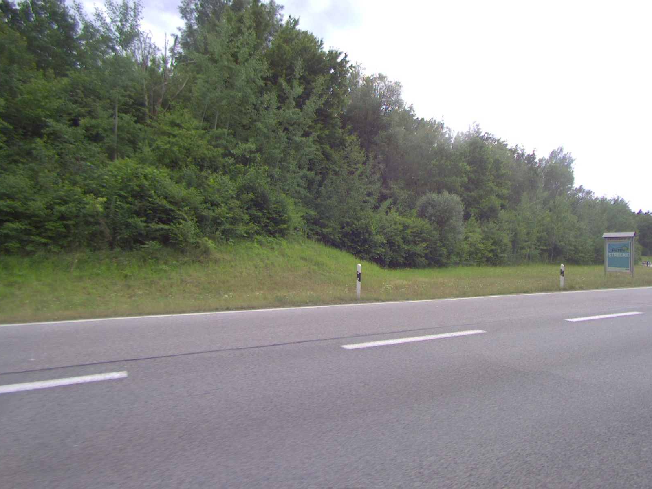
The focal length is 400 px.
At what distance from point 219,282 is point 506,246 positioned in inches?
1385

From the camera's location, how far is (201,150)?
1786 cm

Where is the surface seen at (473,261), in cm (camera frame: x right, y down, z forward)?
(1273, 139, 3389)

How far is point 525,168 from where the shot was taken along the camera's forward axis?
5742 centimetres

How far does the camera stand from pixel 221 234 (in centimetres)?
1659

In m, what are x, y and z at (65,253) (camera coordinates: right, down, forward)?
(-7.99, 0.26, 12.86)

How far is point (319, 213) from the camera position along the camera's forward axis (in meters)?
26.4

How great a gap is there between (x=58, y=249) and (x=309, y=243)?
1000cm

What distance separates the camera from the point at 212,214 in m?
16.1

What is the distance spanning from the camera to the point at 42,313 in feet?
27.0

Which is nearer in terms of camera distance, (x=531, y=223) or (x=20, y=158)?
(x=20, y=158)

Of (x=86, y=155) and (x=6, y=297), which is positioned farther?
(x=86, y=155)

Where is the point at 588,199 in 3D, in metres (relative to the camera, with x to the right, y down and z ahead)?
(40.59, -6.77, 59.69)

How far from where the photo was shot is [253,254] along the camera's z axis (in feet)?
52.6

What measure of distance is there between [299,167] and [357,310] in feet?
51.2

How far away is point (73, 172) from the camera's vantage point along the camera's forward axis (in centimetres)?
1427

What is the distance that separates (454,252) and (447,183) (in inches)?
366

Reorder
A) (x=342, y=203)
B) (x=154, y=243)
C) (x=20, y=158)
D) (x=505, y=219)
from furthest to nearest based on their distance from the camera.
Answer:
(x=505, y=219) > (x=342, y=203) > (x=20, y=158) > (x=154, y=243)

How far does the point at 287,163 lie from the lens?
69.4ft

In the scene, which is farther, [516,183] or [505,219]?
[516,183]

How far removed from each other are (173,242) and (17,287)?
4.68 meters

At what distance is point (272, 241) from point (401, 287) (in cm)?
592

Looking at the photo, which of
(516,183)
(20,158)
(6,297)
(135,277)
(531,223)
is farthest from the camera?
(516,183)
